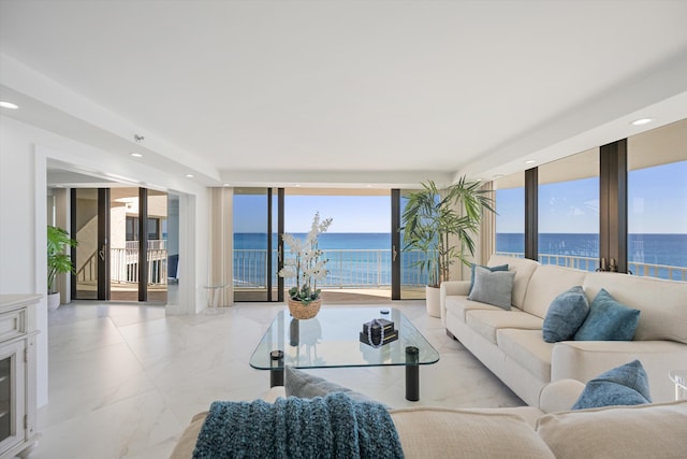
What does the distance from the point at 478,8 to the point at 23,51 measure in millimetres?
2448

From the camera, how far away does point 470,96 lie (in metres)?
2.43

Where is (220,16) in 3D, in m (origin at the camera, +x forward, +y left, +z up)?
(1.52, 0.60, 1.03)

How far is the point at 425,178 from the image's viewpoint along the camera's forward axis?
5.54 meters

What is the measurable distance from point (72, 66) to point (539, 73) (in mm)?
2982

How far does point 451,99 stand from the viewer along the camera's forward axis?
8.16 feet

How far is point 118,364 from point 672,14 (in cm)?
486

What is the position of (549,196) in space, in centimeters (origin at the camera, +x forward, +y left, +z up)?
(423, -277, 45)

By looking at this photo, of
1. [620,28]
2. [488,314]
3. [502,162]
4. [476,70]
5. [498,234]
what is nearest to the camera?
[620,28]

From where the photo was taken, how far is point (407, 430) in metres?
0.62

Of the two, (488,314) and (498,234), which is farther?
(498,234)

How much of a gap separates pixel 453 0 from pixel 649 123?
7.28 ft

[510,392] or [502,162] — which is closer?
[510,392]

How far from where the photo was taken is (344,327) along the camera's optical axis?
10.3ft

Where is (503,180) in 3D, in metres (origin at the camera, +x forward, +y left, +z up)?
(5.20, -2.66, 0.82)

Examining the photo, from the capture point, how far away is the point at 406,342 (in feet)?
8.86

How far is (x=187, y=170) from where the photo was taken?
425cm

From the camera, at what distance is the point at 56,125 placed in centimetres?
242

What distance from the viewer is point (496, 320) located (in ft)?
9.61

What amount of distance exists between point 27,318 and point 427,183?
5.21m

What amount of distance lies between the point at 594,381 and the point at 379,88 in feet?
6.74

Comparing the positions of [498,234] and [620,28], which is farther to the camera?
[498,234]

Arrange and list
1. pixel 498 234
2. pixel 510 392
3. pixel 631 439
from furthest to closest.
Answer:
pixel 498 234
pixel 510 392
pixel 631 439
